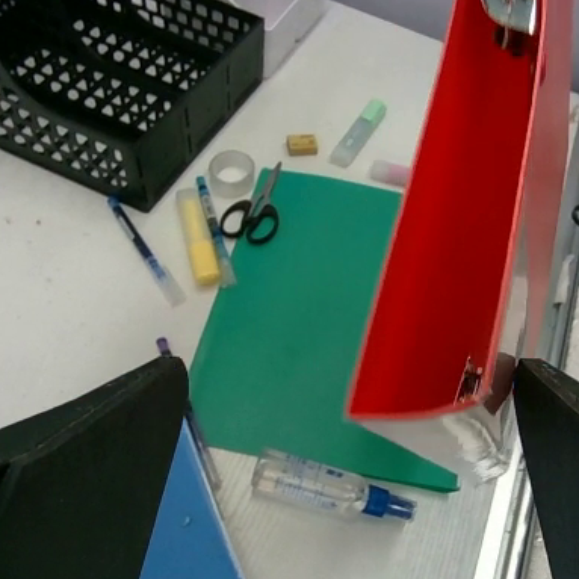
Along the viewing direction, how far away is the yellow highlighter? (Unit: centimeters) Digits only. 56.3
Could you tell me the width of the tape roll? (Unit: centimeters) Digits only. 4.9
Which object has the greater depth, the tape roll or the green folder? tape roll
